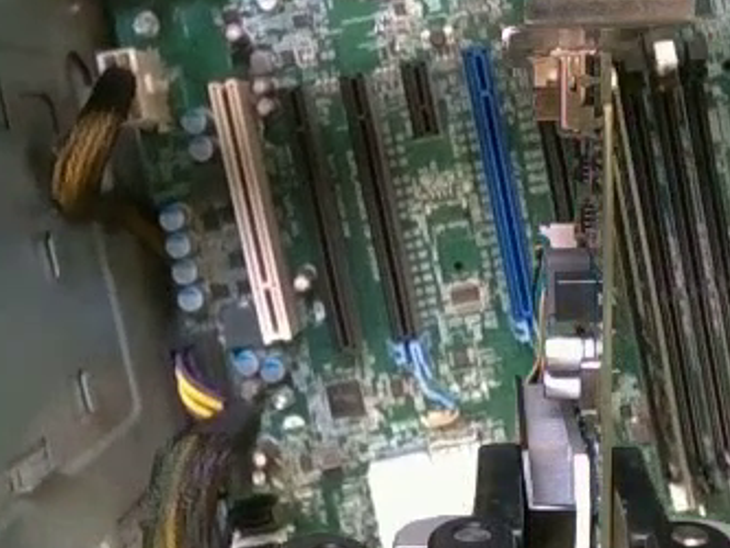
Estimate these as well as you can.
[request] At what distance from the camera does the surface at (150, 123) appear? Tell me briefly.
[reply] Estimated at 11.4in.
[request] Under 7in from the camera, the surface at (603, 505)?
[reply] yes
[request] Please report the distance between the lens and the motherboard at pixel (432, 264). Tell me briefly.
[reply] Roughly 11.6in from the viewpoint.
